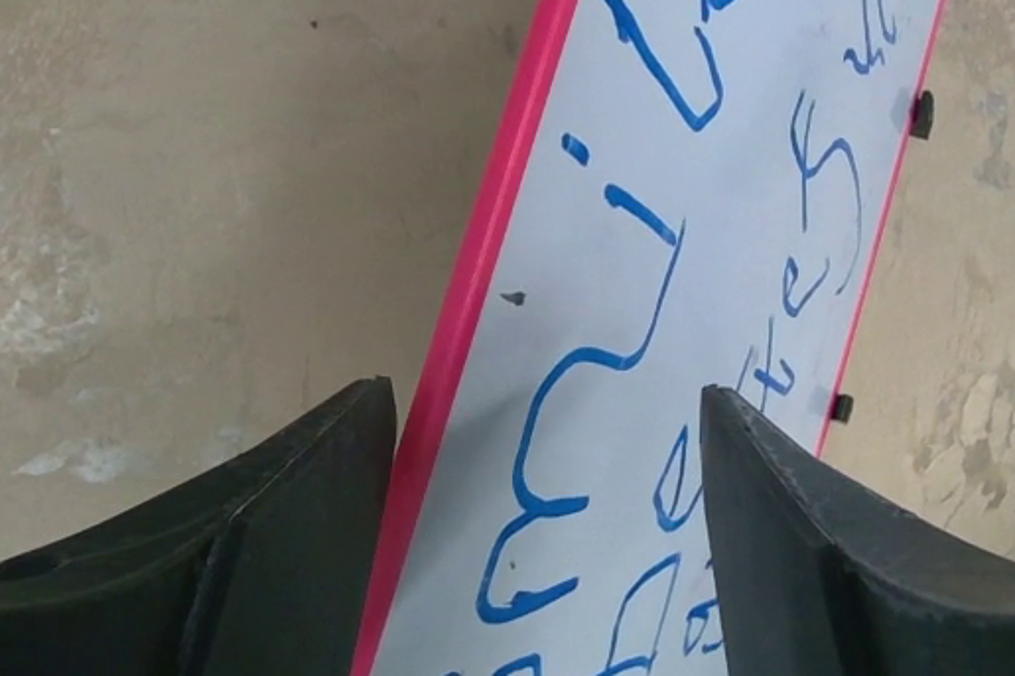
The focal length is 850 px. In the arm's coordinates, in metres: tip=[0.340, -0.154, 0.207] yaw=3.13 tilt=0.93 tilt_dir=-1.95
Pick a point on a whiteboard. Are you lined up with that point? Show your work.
Whiteboard: pixel (665, 269)
Spot straight below the gripper: (507, 386)
Offset right in the picture: about 0.052 m
Offset up in the picture: about 0.023 m
Picture right, in the arm's axes = (cos(yaw), sin(yaw)) = (cos(3.13), sin(3.13)) = (-1.000, 0.012)
Picture up, in the arm's axes = (-sin(yaw), cos(yaw)) = (-0.012, -1.000)
Move = offset right * picture right + offset up * picture up = 0.052 * (-1.000, 0.012) + 0.023 * (-0.012, -1.000) = (-0.052, -0.022) m
Target = tip + move = (0.340, -0.154) + (-0.052, -0.022) = (0.288, -0.176) m
Distance to move = sqrt((-0.052)^2 + (-0.022)^2) = 0.056 m
Lined up (within 0.02 m)? 0.056 >= 0.02, so no
